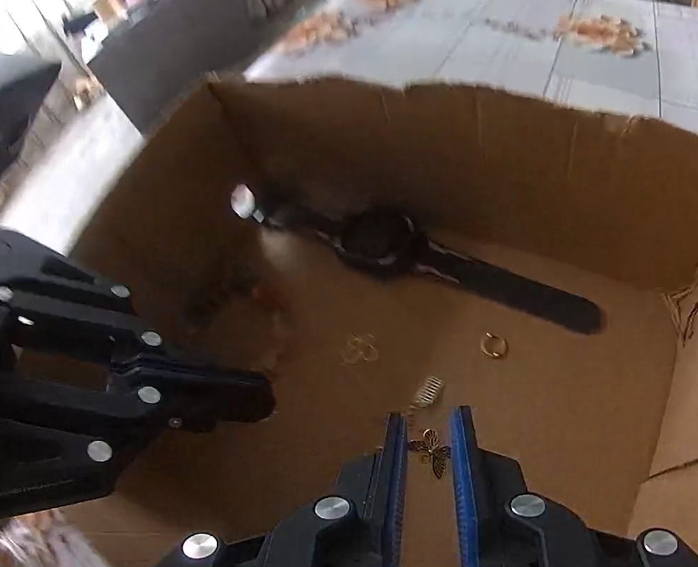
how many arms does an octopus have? An octopus has eight arms.
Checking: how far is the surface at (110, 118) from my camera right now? 169.1 cm.
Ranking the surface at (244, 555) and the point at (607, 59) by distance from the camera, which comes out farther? The point at (607, 59).
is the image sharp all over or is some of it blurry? Partly blurry, especially the left side
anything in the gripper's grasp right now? A small winged metal charm sits between the blue-lined jaw tips, but it's not clear whether they're gripping it.
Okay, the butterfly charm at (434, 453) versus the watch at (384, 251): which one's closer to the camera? The butterfly charm.
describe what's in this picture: Black gripper jaws reach into an open cardboard box holding a dark watch and some small metallic trinkets, with a pale flower-patterned surface behind it.
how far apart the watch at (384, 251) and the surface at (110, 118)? 198.8 cm.
